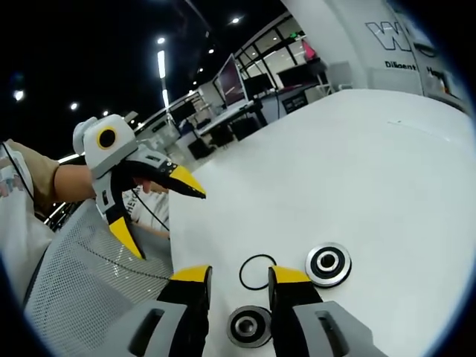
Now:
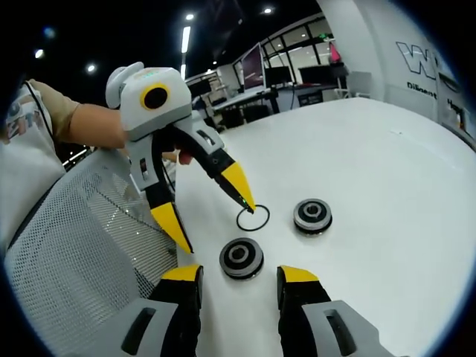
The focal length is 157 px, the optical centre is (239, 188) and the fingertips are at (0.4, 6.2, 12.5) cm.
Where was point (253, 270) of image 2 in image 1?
[264, 343]
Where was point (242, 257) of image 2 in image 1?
[251, 331]
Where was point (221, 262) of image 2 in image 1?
[229, 335]
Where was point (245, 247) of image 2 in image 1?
[253, 318]
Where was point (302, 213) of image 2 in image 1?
[315, 267]
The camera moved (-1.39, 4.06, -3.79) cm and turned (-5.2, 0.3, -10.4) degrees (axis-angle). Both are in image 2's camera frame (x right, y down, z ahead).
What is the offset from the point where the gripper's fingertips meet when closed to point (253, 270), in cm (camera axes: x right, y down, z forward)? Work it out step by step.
Match in image 1: (264, 343)
Lens distortion: too large to triangulate
Depth ~ 12.5 cm
Right of the camera ~ 1.2 cm
Down from the camera ~ 7.2 cm
From the fingertips = (right, down, depth) - fingertips = (1.2, 7.2, 12.5) - (0.4, 6.2, 12.5) = (0.8, 1.0, 0.0) cm
Between the fingers? maybe
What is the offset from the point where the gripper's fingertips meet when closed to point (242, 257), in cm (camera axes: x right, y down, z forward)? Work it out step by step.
Match in image 1: (251, 331)
Lens distortion: too large to triangulate
Depth ~ 13.3 cm
Right of the camera ~ 0.3 cm
Down from the camera ~ 6.3 cm
From the fingertips = (right, down, depth) - fingertips = (0.3, 6.3, 13.3) - (0.4, 6.2, 12.5) = (-0.1, 0.1, 0.8) cm
Between the fingers? maybe
